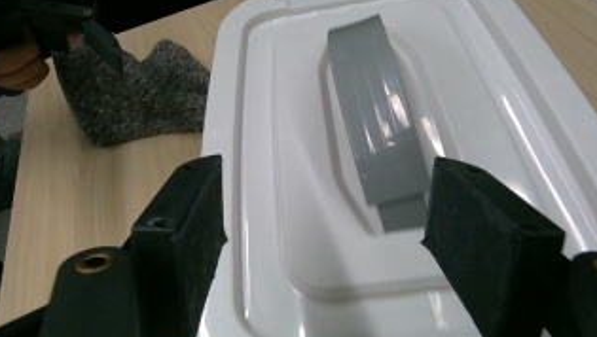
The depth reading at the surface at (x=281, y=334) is 14.7cm.
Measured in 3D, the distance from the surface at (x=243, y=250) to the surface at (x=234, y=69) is 11.0cm.
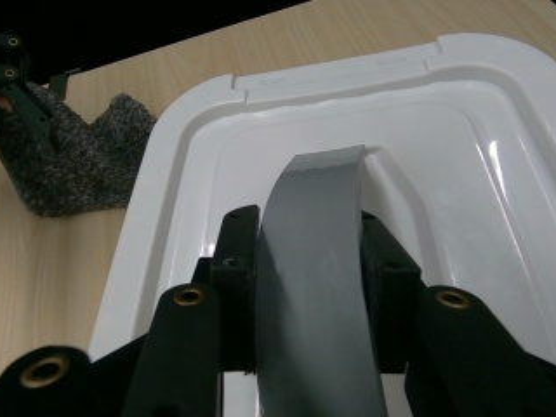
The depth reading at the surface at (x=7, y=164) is 29.2cm.
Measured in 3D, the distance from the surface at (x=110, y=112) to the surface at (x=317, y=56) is 21.0cm.
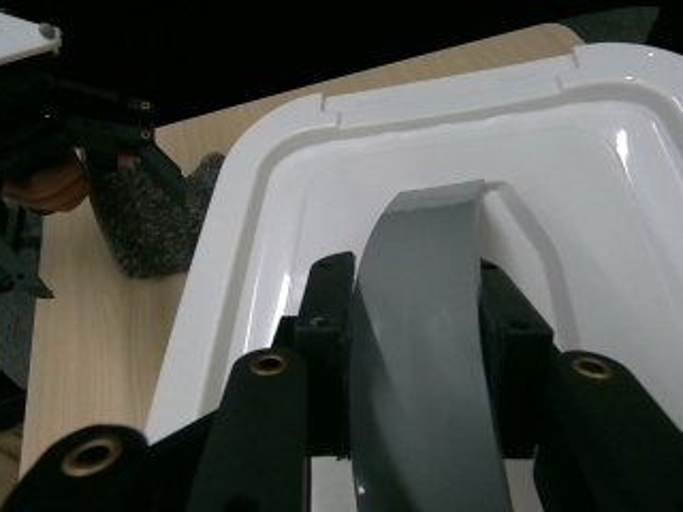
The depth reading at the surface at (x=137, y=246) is 37.6cm.
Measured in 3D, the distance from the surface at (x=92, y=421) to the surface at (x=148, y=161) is 19.0cm.
